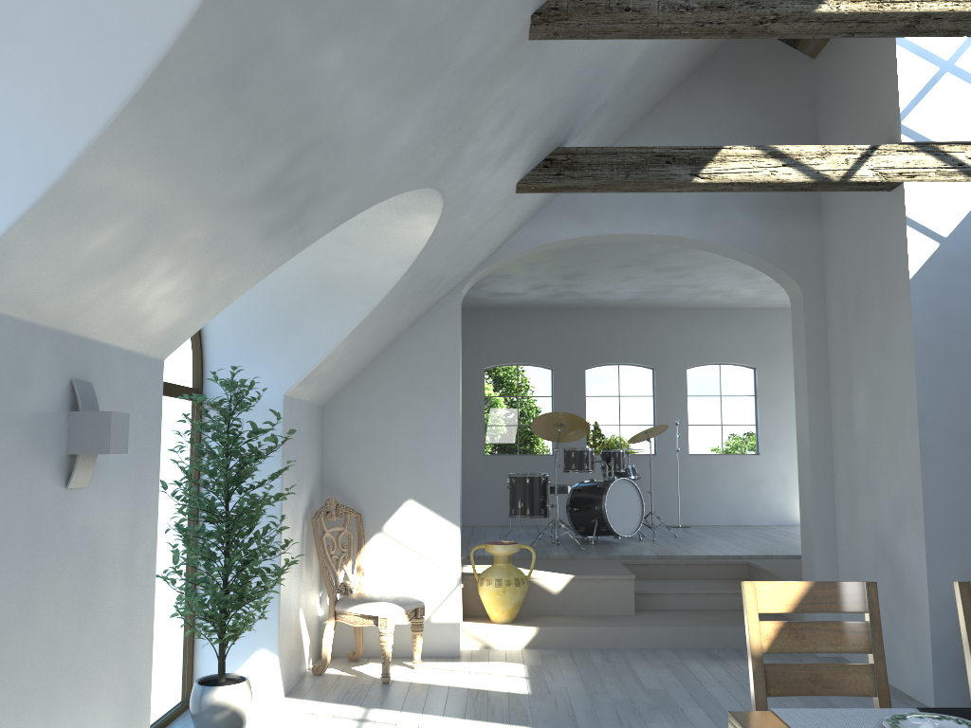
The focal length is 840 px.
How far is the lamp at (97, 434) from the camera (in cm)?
255.7
